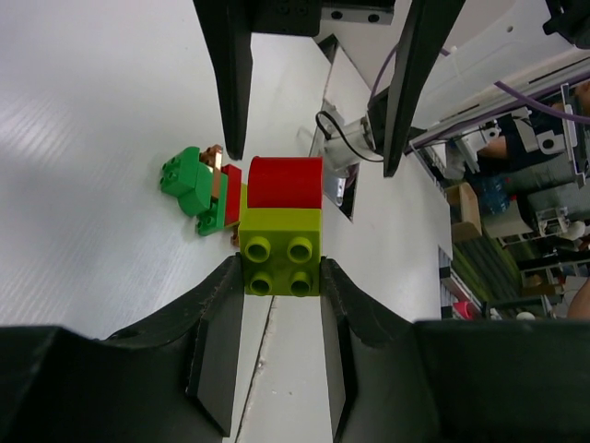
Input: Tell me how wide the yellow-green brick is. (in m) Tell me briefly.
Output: The yellow-green brick is roughly 0.031 m across.
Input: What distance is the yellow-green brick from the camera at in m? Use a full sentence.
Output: The camera's distance to the yellow-green brick comes out to 0.140 m.
